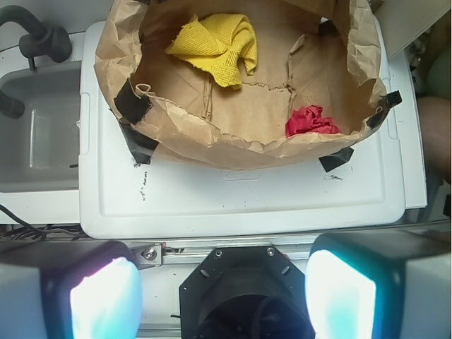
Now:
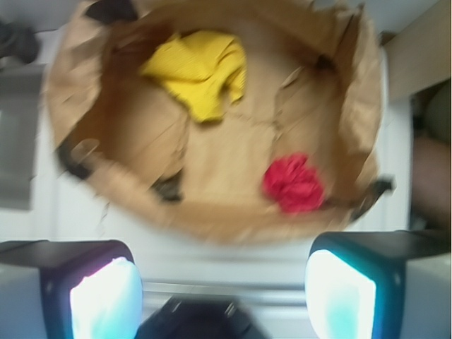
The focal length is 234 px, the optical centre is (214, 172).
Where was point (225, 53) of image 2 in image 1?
[238, 29]
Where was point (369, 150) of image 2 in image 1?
[374, 78]
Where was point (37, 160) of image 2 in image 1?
[79, 141]
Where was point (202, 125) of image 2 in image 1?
[224, 94]
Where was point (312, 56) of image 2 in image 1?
[313, 25]
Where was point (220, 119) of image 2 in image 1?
[239, 88]
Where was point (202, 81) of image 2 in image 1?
[220, 55]
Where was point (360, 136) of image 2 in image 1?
[365, 71]
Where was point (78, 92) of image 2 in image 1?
[126, 57]
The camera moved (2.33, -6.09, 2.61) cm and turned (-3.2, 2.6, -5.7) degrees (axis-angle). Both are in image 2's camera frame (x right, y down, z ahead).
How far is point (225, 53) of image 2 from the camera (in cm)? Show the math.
In image 1: (238, 29)
Lens distortion: too large to triangulate
Depth ≈ 24.1 cm
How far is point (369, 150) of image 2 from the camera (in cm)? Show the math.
In image 1: (374, 78)
Lens distortion: too large to triangulate
Depth ≈ 16.5 cm
